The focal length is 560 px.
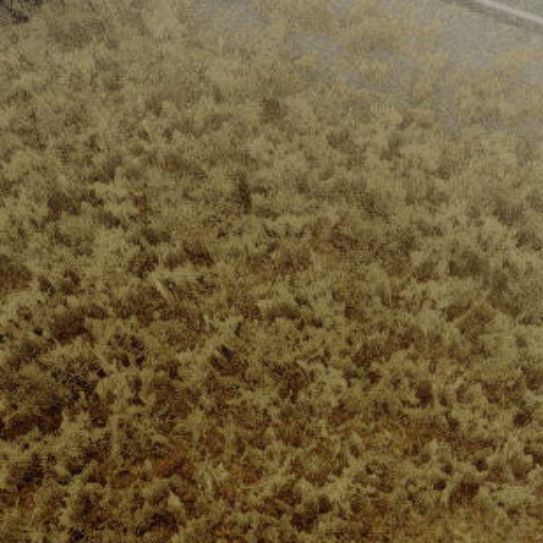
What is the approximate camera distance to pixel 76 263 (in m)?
6.71

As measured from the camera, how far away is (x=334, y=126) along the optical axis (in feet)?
26.8

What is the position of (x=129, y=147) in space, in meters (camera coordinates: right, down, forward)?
(-1.73, -1.54, 8.00)

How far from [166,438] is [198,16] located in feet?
26.2

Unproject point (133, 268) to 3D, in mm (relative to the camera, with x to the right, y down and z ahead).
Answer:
(-1427, 14, 6529)

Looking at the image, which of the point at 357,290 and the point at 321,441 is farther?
the point at 357,290

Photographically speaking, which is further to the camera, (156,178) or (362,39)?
(362,39)

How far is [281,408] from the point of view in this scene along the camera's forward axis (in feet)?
18.2

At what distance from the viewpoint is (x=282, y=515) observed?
4.46 m

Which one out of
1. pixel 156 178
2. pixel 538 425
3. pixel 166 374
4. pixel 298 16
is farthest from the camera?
pixel 298 16

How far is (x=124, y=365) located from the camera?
6.01m

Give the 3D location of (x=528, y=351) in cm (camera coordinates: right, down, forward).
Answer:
(271, 84, 554)

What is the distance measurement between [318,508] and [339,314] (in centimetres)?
194

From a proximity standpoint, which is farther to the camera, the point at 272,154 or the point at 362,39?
the point at 362,39

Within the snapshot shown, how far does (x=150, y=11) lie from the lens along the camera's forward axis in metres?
10.4

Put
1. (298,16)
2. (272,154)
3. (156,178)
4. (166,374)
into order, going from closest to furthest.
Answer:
(166,374) → (156,178) → (272,154) → (298,16)

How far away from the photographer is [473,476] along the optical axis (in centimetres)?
469

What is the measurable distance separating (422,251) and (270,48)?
4860 millimetres

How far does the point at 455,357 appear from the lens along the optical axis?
228 inches

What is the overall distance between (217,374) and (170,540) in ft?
4.93

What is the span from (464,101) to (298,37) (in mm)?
3226

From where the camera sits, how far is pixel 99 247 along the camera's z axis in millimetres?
6669

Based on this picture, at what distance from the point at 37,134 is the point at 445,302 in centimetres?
599
